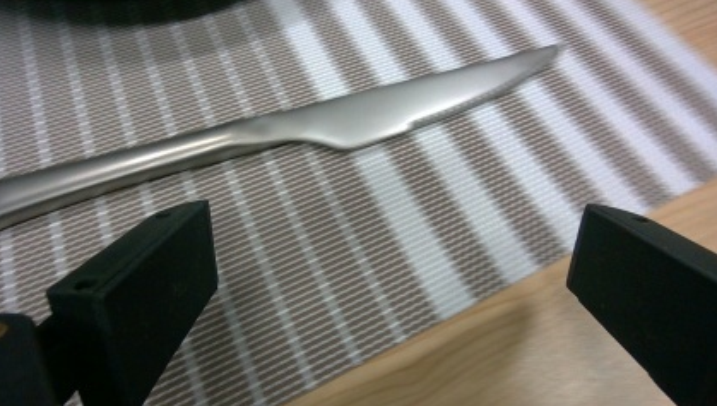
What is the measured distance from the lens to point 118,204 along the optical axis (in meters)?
0.11

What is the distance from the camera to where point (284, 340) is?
97 millimetres

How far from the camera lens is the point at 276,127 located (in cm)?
11.9

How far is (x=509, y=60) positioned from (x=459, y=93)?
2.7 cm

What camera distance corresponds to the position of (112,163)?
11.0 centimetres

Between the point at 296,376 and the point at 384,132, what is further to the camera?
the point at 384,132

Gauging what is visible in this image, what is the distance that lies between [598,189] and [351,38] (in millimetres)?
104

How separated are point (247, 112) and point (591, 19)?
0.15 metres

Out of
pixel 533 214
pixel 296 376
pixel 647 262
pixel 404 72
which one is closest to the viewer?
pixel 647 262

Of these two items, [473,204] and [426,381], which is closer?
[426,381]

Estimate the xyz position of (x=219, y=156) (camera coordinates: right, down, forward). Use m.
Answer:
(-0.044, -0.015, 0.117)

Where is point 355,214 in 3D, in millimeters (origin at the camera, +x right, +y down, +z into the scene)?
(-1, 4, 113)

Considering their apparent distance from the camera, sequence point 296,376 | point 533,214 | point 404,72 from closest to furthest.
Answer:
point 296,376, point 533,214, point 404,72

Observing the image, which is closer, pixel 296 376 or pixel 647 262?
pixel 647 262

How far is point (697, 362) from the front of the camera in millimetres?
61

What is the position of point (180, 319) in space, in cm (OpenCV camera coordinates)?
(-3.5, 2.3, 7.3)

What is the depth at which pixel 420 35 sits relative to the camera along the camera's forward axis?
149 mm

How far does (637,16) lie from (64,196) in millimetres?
227

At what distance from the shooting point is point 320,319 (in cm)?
10.0

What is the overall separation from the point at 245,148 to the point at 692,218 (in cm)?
14.6

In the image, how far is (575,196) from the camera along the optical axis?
12.0 centimetres

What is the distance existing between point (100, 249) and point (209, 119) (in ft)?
0.17

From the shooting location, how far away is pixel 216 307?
100mm
